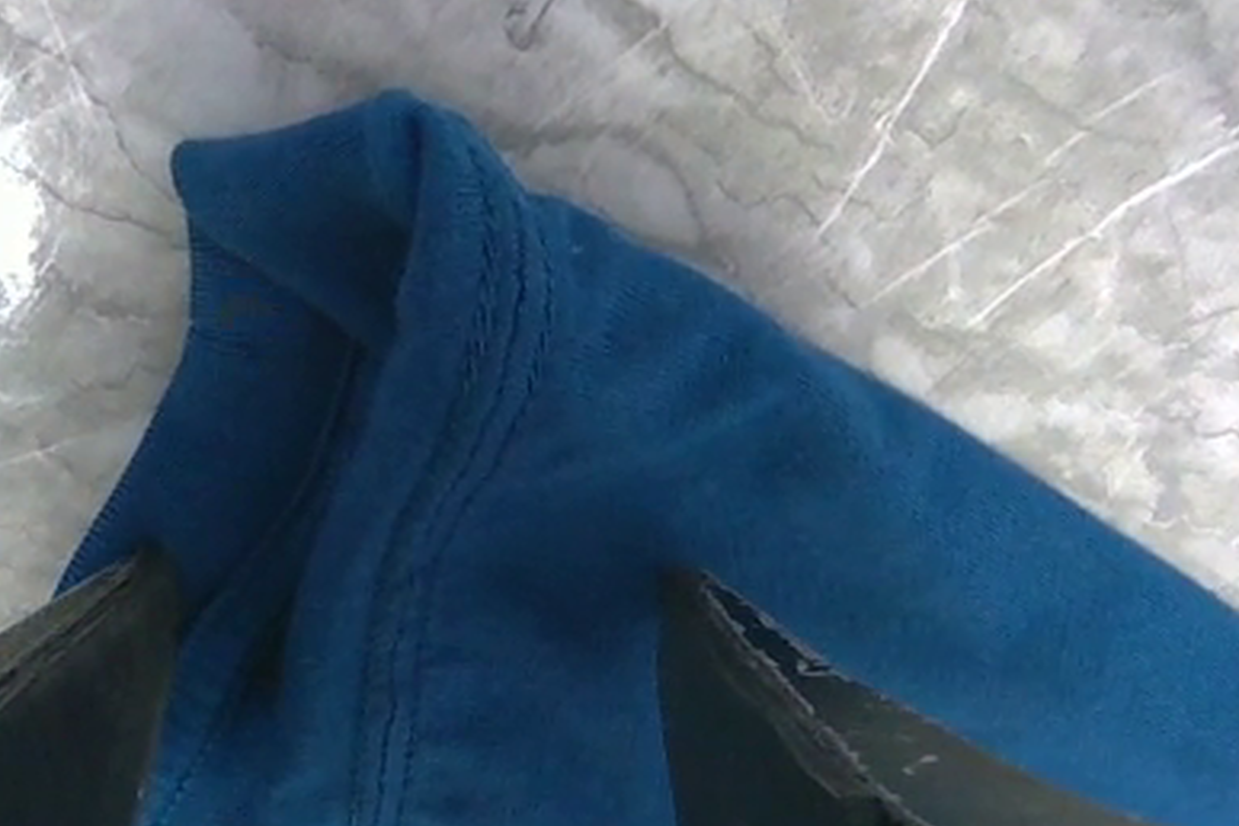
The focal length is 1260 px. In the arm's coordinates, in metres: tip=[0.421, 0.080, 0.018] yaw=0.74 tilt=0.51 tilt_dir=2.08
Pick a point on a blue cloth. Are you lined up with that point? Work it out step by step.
Blue cloth: pixel (453, 417)
Going straight down, the gripper lands at: (409, 589)
Gap right in the picture ≈ 0.005 m
Gap up in the picture ≈ 0.023 m
Picture right, in the arm's axes = (cos(yaw), sin(yaw)) = (cos(0.74), sin(0.74)) = (0.738, 0.674)
Picture up, in the arm's axes = (-sin(yaw), cos(yaw)) = (-0.674, 0.738)
Move = gap right · picture right + gap up · picture up = 0.005 · (0.738, 0.674) + 0.023 · (-0.674, 0.738) = (-0.012, 0.020) m
Goal = tip + move = (0.421, 0.080) + (-0.012, 0.020) = (0.409, 0.100) m
Length of the move = √((-0.012)² + 0.020²) = 0.023 m
Lined up (within 0.02 m)? 0.023 ≥ 0.02, so no
